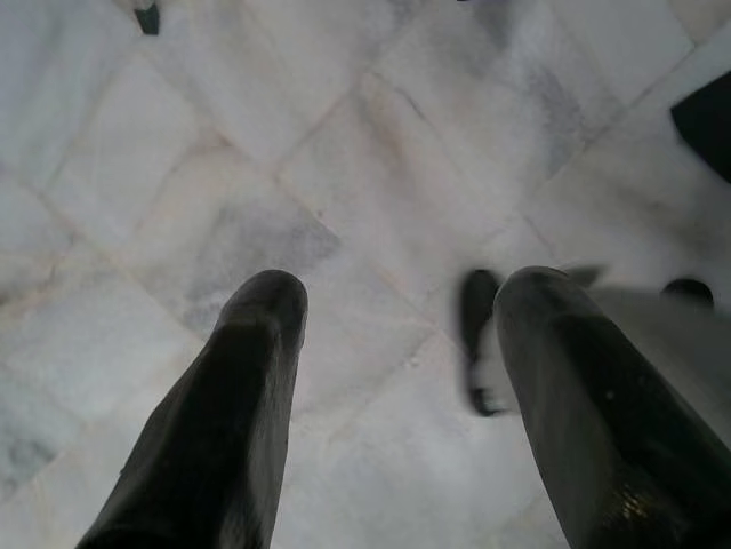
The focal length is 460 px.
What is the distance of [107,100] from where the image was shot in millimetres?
637

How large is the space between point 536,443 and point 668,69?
0.673m

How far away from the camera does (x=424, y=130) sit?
605 mm

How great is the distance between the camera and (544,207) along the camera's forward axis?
603 millimetres

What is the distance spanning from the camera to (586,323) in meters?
0.074

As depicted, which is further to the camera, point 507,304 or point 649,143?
point 649,143

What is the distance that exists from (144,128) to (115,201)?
4.40 inches

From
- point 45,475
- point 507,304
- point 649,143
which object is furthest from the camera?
point 45,475

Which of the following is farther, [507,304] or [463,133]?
[463,133]

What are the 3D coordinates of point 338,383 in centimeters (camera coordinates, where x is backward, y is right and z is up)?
(-64.6, -4.3, -15.0)

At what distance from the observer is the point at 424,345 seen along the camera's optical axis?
631mm

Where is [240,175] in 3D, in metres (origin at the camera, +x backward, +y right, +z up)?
(-0.631, -0.177, 0.139)

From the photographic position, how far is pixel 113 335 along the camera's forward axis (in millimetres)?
671

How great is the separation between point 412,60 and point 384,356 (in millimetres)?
397

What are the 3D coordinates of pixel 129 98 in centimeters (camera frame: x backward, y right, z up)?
(-63.4, -33.5, 24.9)

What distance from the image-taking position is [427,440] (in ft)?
2.107

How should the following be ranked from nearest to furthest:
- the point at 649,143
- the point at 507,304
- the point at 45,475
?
the point at 507,304 → the point at 649,143 → the point at 45,475

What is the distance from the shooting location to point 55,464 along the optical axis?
70.0cm

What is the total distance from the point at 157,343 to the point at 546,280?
67.7 cm

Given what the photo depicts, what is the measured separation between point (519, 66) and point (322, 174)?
290 mm

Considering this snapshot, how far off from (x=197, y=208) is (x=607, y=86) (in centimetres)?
56.9

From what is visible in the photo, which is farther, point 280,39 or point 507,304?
point 280,39

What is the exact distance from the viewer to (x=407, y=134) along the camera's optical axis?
607mm
